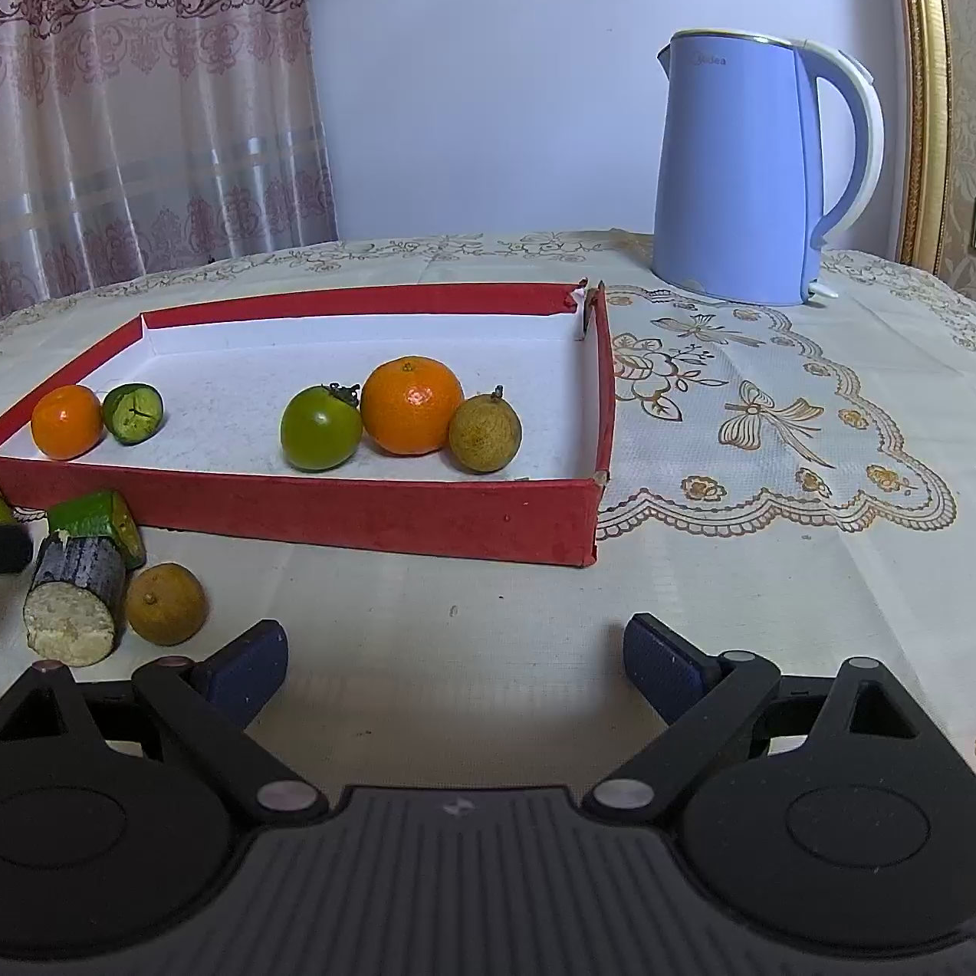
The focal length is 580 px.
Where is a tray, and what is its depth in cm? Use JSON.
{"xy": [225, 365], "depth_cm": 32.7}
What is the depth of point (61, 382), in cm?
28.2
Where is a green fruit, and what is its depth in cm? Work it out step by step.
Position in the image: (323, 427)
Endpoints: (279, 430), (362, 426)
Span in pixels = √((362 - 279)² + (430 - 426)²) = 83 px
True span ≈ 3.3 cm
Depth = focal length · true span / span in pixels = 580 · 3.3 / 83 = 23.1 cm
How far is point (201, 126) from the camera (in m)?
0.91
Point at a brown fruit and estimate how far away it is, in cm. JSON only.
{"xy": [165, 600], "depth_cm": 15.0}
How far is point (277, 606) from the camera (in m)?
0.17
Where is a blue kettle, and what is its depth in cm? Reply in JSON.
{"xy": [740, 226], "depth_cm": 36.4}
